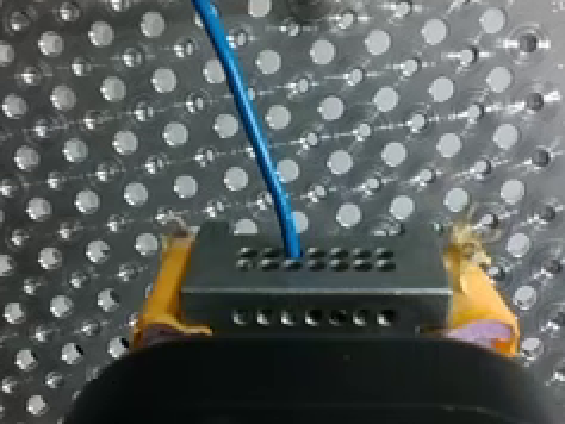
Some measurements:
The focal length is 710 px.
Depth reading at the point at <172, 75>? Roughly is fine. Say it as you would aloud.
two hundred sixty-nine millimetres
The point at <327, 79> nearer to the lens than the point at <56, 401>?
yes
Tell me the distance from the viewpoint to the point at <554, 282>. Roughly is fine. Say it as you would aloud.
two hundred sixty millimetres
